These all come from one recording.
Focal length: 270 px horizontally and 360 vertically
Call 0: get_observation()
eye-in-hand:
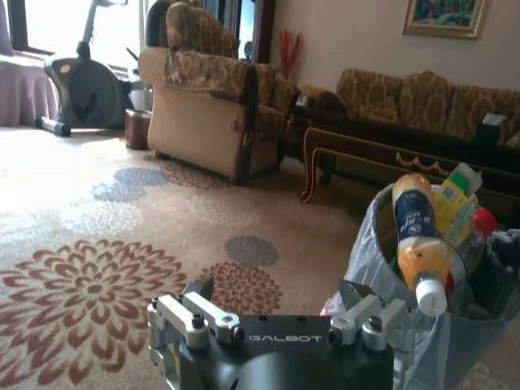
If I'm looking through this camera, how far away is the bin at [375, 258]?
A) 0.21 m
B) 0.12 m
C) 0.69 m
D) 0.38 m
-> D)
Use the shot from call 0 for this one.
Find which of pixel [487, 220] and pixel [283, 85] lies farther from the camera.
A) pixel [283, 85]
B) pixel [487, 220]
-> A)
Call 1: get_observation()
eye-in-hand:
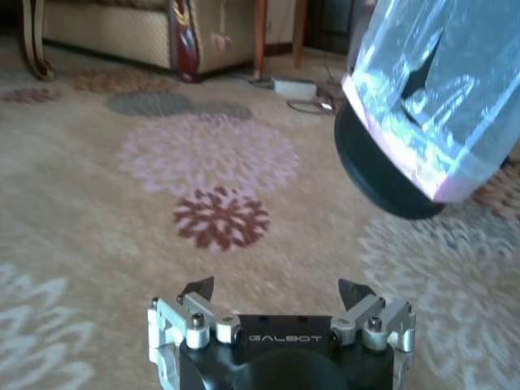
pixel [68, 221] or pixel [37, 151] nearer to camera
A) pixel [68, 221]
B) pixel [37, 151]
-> A)
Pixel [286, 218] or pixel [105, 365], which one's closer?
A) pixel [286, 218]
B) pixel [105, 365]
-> B)
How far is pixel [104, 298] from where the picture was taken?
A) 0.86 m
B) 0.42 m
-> B)
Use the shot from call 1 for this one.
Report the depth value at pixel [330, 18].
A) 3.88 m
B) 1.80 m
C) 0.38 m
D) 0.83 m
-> A)
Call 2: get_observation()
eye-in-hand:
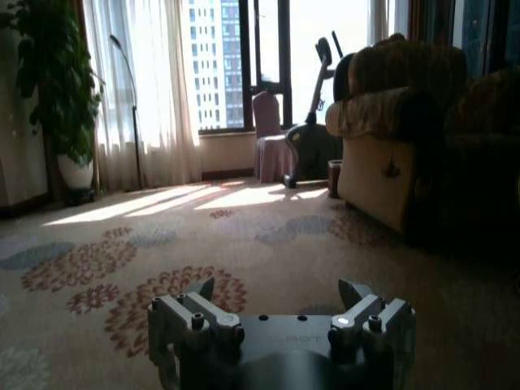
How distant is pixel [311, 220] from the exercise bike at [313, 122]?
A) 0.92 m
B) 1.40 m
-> B)
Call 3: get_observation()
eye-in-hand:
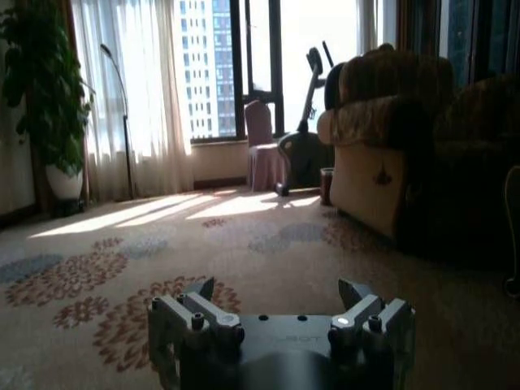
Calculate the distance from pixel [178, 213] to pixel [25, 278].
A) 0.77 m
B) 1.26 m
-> B)
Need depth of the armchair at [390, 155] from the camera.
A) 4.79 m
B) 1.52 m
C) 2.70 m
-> B)
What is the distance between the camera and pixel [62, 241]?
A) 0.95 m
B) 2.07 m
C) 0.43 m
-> B)
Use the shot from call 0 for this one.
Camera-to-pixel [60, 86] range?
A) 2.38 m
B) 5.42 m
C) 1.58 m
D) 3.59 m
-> A)
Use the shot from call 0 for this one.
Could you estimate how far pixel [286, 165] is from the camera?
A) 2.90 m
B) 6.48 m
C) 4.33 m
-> A)
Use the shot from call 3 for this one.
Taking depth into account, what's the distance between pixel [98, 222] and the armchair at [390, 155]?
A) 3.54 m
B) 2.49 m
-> B)
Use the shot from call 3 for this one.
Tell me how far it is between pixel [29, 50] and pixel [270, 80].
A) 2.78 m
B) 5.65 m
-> A)
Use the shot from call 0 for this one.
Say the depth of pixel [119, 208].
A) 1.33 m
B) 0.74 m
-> A)
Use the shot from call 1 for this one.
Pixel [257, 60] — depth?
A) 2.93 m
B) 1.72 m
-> B)
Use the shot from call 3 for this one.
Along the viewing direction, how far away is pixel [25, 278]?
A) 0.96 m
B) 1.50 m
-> B)
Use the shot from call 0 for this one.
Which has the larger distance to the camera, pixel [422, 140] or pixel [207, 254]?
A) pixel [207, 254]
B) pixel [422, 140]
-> B)
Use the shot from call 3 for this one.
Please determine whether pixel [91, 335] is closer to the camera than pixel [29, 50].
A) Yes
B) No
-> A)
